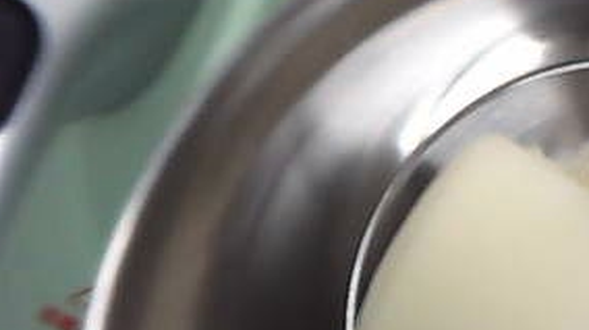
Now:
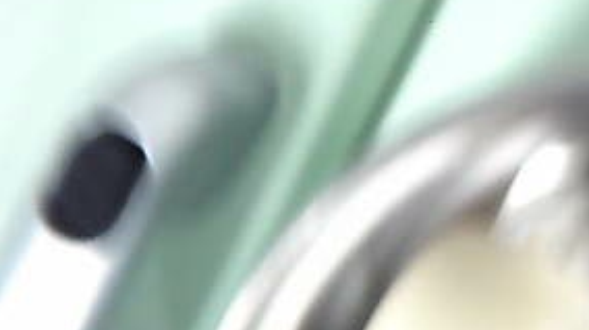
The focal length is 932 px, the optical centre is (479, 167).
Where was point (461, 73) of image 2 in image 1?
out of view
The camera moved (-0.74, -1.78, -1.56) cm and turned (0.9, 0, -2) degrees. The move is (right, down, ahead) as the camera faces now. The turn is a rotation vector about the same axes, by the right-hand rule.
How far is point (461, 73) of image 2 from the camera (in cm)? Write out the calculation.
Same point in image 1: out of view, so can't triangulate
Estimated depth ≈ 18.7 cm
